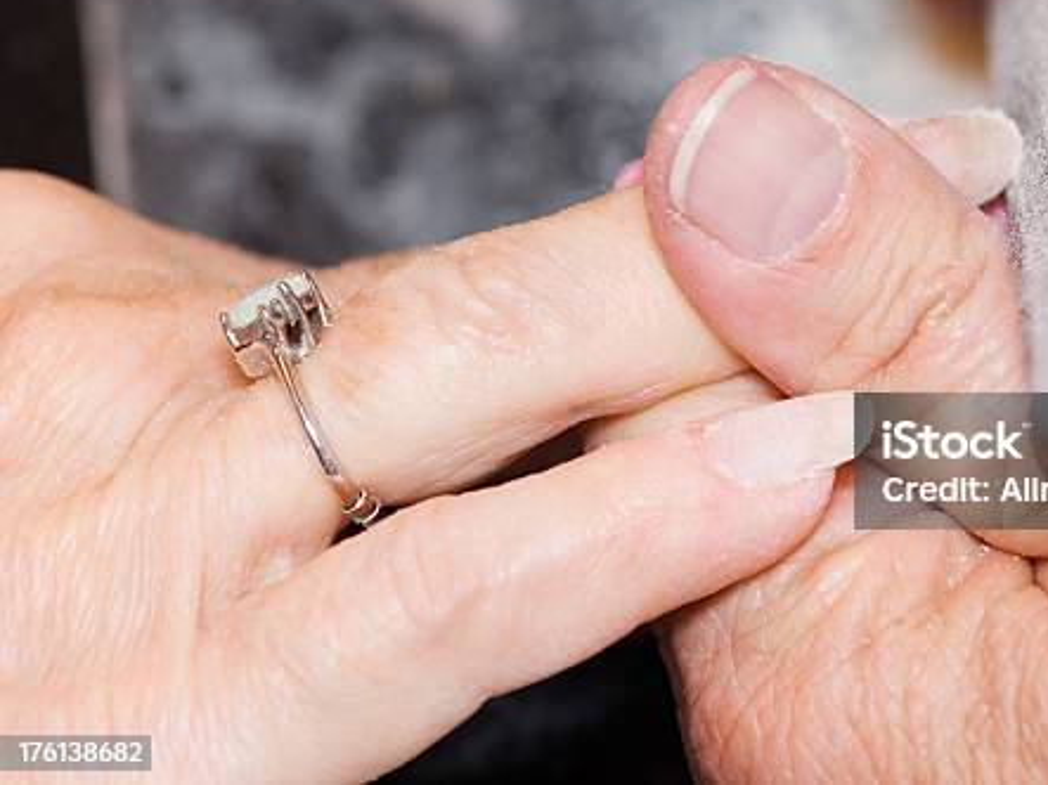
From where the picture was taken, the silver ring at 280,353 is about 21 centimeters away.
